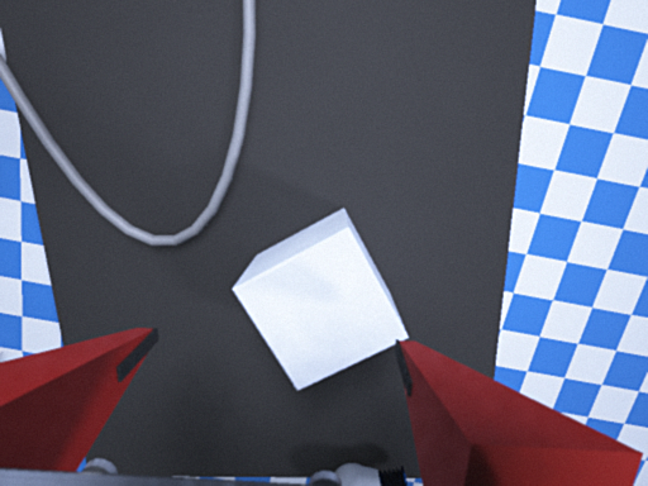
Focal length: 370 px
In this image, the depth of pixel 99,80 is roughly 0.165m.
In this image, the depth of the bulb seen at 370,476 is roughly 0.196m.
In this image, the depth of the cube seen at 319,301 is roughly 0.136m.
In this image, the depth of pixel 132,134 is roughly 0.171m.
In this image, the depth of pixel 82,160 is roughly 0.174m.
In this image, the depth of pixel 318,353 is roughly 0.141m.
